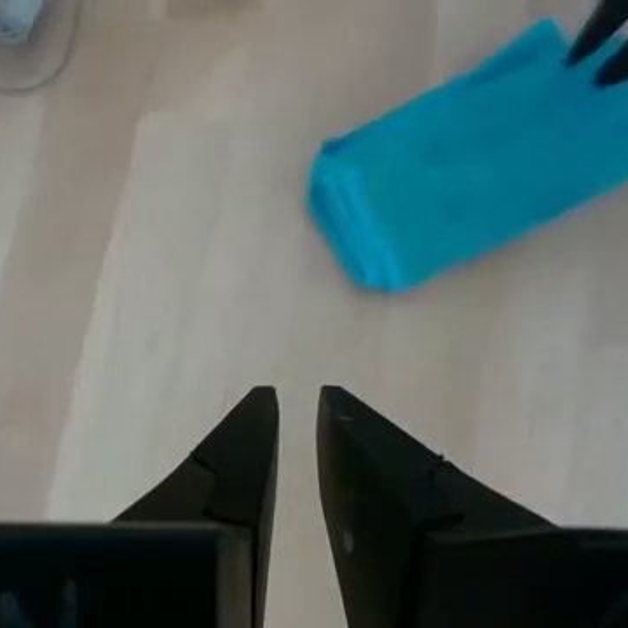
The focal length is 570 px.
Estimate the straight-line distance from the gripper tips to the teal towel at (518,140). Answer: 22.3 centimeters
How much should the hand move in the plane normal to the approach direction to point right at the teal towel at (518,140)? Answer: right 11.8 centimeters; up 4.5 centimeters
